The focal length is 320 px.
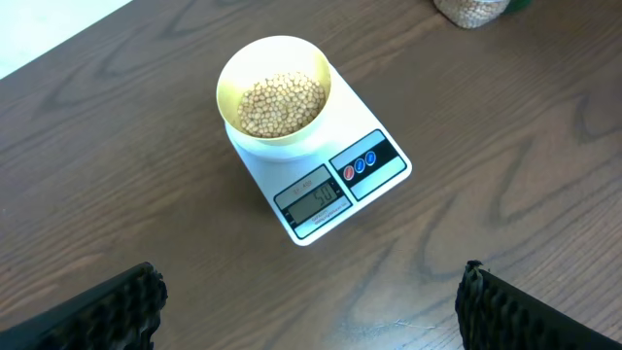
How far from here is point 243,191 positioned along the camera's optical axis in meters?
0.37

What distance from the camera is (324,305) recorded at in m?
0.32

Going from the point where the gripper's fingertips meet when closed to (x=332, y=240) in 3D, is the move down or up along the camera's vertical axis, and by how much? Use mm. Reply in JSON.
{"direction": "down", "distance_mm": 36}

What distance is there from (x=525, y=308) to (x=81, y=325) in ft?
0.31

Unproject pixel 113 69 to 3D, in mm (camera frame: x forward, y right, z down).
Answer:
(454, -291, -154)

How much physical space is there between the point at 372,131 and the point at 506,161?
0.15 metres

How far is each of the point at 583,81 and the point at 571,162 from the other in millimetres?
107

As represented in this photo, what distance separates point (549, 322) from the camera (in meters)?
0.06

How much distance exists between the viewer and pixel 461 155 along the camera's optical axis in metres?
0.35

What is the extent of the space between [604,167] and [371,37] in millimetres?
303

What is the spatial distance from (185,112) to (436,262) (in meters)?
0.35

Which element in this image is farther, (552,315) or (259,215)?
(259,215)

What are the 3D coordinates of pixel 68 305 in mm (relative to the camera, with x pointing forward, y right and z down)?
(70, -55, 29)

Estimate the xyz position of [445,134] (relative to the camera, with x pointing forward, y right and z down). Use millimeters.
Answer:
(362, 152, -47)

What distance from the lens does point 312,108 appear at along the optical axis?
1.103 feet

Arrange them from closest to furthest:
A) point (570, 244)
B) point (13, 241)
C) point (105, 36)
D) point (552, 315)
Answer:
point (552, 315) → point (570, 244) → point (13, 241) → point (105, 36)

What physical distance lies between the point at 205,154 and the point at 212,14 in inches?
8.94

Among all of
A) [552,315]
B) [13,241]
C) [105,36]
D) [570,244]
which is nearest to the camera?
[552,315]

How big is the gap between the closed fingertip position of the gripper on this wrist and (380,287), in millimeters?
246

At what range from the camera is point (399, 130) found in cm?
37.0

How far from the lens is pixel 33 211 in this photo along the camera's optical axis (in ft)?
1.29

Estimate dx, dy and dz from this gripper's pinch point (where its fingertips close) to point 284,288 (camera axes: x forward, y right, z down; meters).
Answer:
(0.233, -0.030, 0.083)

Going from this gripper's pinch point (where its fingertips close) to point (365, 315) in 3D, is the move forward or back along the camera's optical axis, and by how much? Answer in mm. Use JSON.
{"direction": "forward", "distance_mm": 216}

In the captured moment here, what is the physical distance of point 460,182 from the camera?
13.49 inches

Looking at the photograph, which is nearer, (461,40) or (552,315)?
(552,315)

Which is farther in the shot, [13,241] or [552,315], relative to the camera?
[13,241]

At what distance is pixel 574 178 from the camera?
0.33 meters
